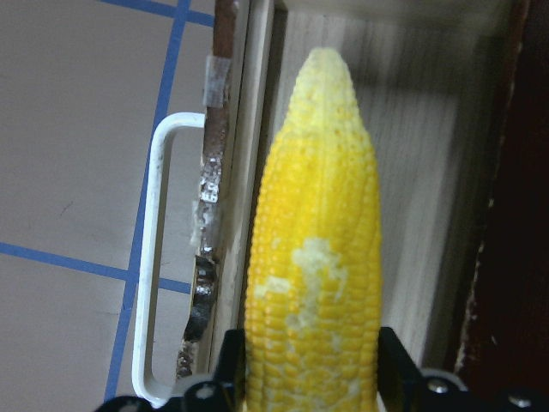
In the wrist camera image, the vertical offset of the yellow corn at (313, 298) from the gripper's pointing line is 1.2 inches up.
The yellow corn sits 5.2 inches from the camera.
